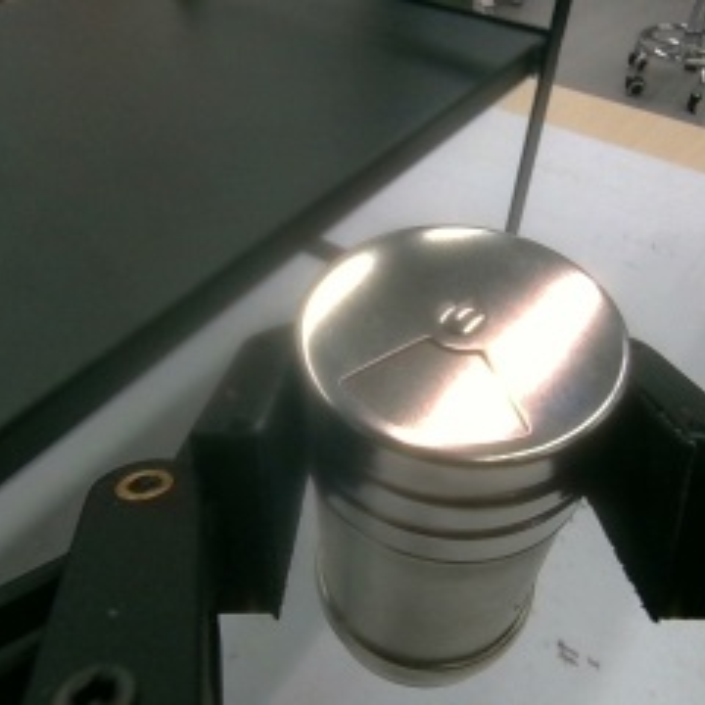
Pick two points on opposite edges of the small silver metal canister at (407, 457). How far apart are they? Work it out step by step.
True size ≈ 2.9 cm
Opposite edges: (311, 466), (572, 444)
Size in the image = √((572 - 311)² + (466 - 444)²) = 262 px
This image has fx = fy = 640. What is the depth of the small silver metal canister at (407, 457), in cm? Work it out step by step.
Distance = focal length · true size / size in the image = 640 · 2.9 / 262 = 7.1 cm
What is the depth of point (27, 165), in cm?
17.8
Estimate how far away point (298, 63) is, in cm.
23.0
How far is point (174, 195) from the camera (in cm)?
16.9
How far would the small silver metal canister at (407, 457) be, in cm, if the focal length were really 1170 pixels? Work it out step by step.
Distance = focal length · true size / size in the image = 1170 · 2.9 / 262 = 13.0 cm
